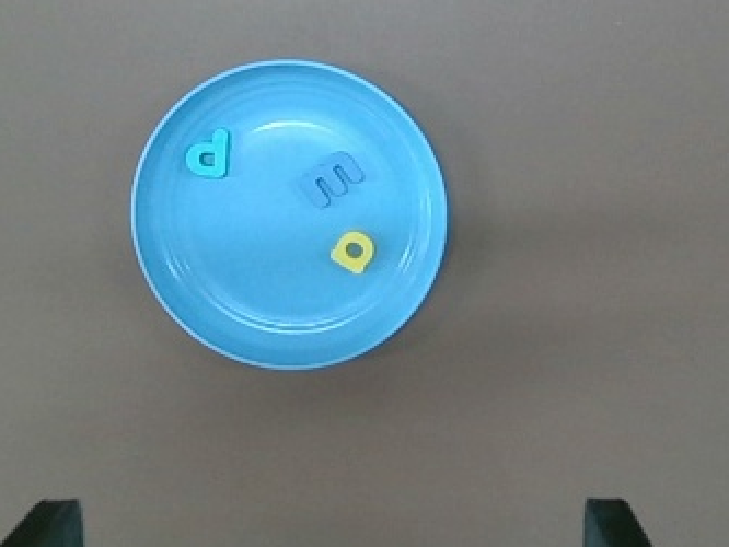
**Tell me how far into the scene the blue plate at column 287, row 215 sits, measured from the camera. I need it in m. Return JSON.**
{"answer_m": 0.551}

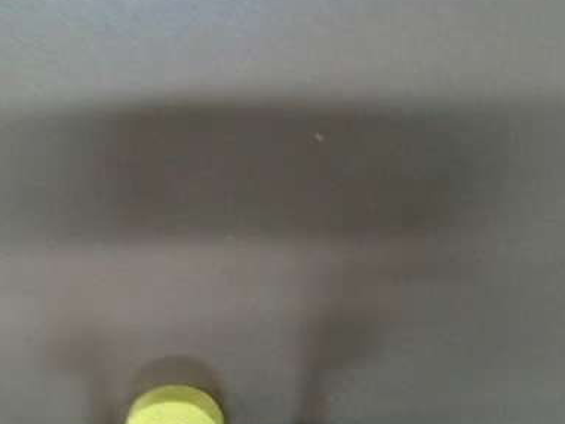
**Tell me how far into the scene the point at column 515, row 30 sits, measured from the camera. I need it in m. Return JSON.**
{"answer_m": 0.127}

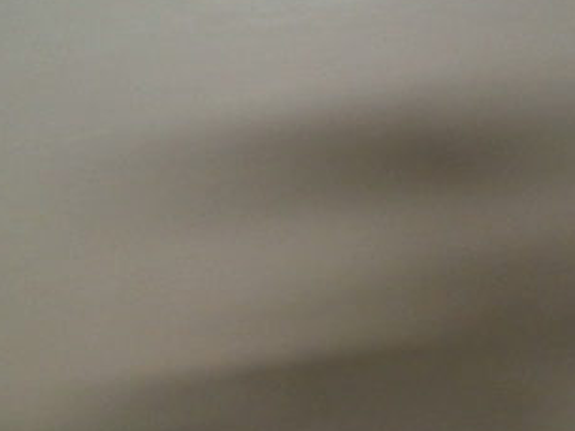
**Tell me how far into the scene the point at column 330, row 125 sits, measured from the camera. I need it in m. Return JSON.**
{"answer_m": 0.225}

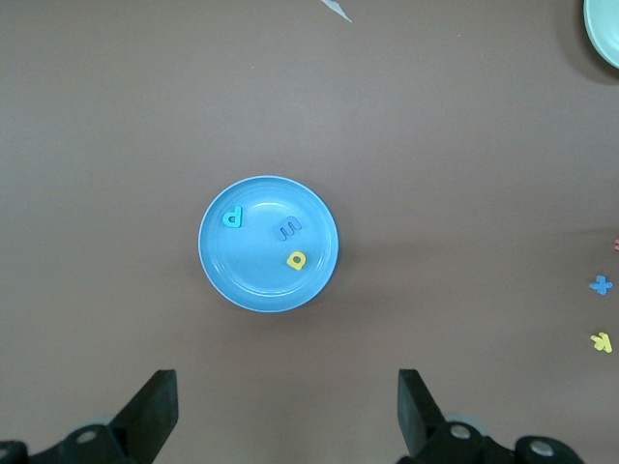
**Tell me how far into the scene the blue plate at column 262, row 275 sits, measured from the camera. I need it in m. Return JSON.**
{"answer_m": 0.557}

